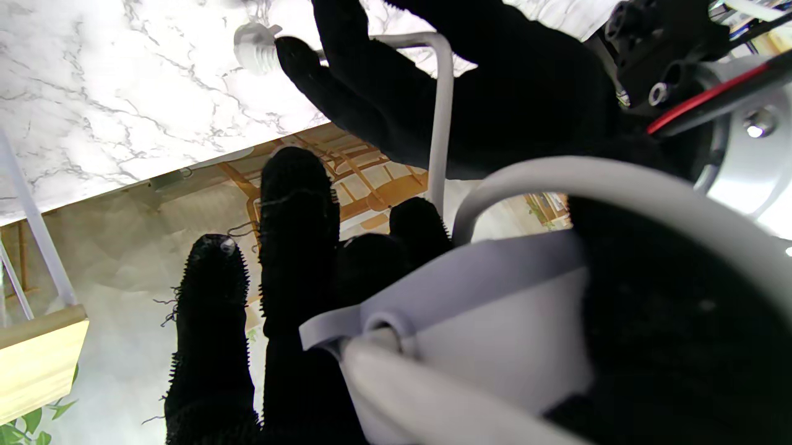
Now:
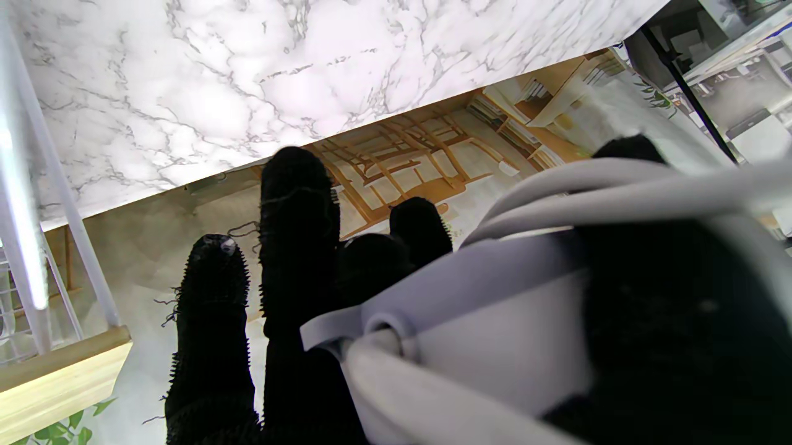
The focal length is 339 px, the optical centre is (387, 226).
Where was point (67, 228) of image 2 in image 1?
[22, 225]
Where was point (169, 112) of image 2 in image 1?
[129, 104]
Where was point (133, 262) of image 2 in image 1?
[93, 261]
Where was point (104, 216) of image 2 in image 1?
[61, 212]
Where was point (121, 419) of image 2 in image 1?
[82, 421]
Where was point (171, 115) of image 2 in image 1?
[131, 107]
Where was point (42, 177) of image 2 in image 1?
out of view
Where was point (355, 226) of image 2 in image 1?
hidden
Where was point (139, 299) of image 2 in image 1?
[100, 298]
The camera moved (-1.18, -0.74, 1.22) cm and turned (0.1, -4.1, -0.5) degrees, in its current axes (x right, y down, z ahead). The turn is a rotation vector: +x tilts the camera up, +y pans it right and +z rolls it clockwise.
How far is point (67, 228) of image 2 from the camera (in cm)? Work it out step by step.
Same point in image 1: (22, 225)
Lens distortion: too large to triangulate
Estimated depth ~ 57.8 cm
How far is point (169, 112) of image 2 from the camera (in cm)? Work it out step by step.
Same point in image 1: (129, 104)
Lens distortion: small
Corrected for the turn = (129, 104) rotated by (-0.1, 4.1, 0.5) degrees = (167, 109)
Disparity in y = 109 - 112 = -3 px, too small to triangulate
Estimated depth ~ 28.3 cm
